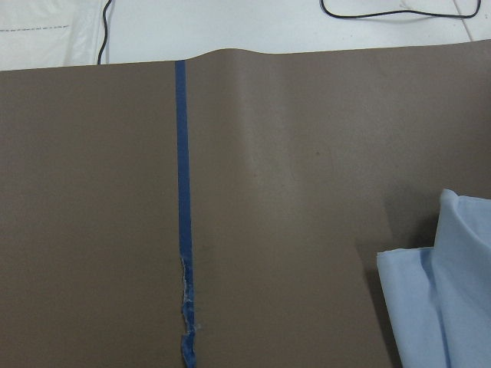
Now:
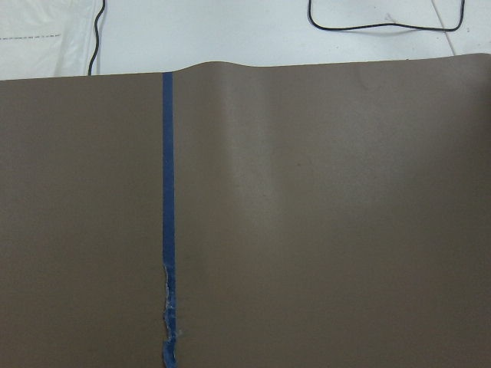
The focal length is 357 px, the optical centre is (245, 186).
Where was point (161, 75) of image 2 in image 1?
[174, 63]
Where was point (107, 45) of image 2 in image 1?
[115, 35]
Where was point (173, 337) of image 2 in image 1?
[191, 331]
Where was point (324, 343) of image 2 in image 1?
[347, 337]
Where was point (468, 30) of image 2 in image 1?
[486, 16]
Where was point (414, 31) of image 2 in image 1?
[430, 18]
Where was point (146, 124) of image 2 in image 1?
[159, 113]
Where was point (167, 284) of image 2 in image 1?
[185, 277]
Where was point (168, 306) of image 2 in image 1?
[186, 299]
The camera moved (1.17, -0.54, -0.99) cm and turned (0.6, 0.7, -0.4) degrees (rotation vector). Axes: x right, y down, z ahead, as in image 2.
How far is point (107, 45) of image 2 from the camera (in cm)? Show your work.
Match in image 1: (115, 35)
Lens distortion: small
Corrected for the turn = (115, 35) rotated by (-0.6, -0.7, 0.4) degrees = (112, 38)
Disparity in y = 38 - 45 = -7 px, too small to triangulate
Depth ≈ 52.2 cm
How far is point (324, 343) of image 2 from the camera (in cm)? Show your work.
Match in image 1: (347, 337)
Lens distortion: small
Corrected for the turn = (347, 337) rotated by (-0.6, -0.7, 0.4) degrees = (342, 342)
Disparity in x = 342 - 324 = 18 px
Pixels from centre = 342 - 245 = 97 px
Depth = (focal length × move right - pixels from centre × move ahead) / disparity = (357 × 1.17 - 97 × (-0.99)) / 18 = (417.69 - (-96.03)) / 18 = 513.72 / 18 = 28.5 cm
